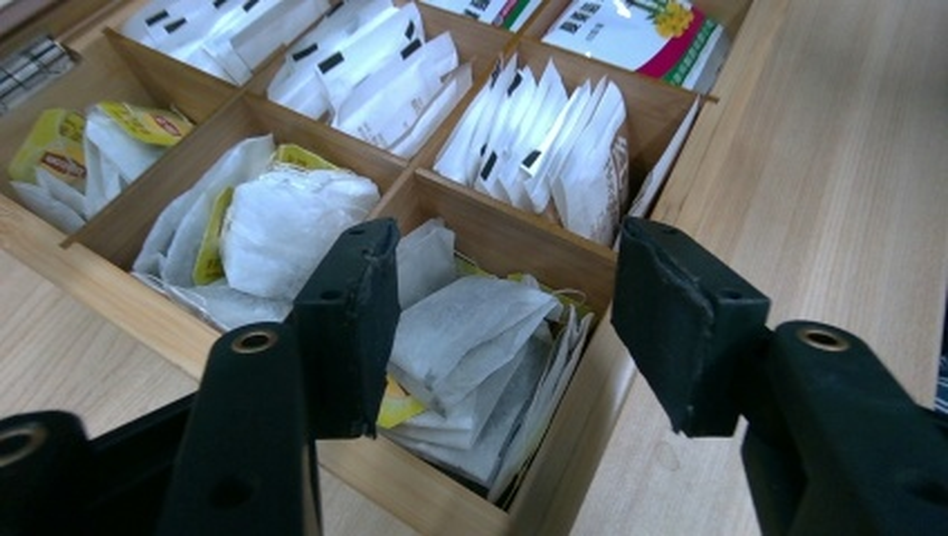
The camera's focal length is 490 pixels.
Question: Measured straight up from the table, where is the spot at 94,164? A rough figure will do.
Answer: Around 59 millimetres

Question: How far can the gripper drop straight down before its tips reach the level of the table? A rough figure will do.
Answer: Around 94 millimetres

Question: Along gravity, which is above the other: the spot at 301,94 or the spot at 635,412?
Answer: The spot at 301,94

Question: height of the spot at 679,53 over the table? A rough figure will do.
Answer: Around 63 millimetres

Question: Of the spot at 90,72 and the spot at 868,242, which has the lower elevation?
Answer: The spot at 868,242

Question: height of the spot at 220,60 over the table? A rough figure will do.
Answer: Around 65 millimetres

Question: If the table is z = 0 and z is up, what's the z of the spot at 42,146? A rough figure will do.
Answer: Around 59 millimetres

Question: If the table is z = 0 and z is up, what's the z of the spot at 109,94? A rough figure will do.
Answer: Around 57 millimetres

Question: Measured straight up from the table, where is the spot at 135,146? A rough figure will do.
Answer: Around 59 millimetres

